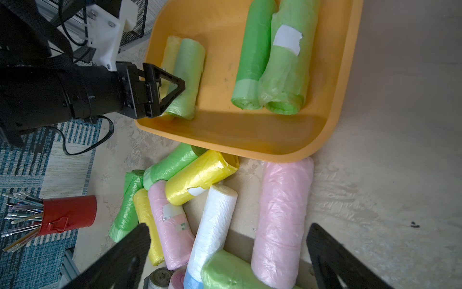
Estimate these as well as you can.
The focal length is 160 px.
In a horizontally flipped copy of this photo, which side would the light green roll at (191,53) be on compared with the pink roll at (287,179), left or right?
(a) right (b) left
a
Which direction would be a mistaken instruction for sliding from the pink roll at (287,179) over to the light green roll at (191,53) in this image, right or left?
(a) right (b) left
a
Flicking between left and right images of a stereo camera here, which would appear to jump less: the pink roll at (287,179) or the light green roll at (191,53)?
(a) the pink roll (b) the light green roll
b
